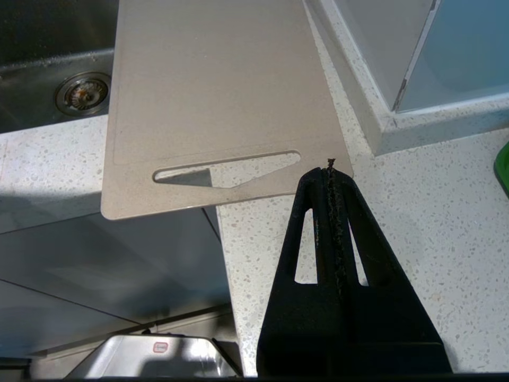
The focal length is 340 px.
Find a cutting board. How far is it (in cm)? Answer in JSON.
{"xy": [222, 100], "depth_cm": 36.6}
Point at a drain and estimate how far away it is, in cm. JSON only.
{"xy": [81, 97], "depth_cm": 66.1}
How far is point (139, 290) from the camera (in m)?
0.628
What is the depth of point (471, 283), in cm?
26.6
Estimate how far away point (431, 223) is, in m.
0.290
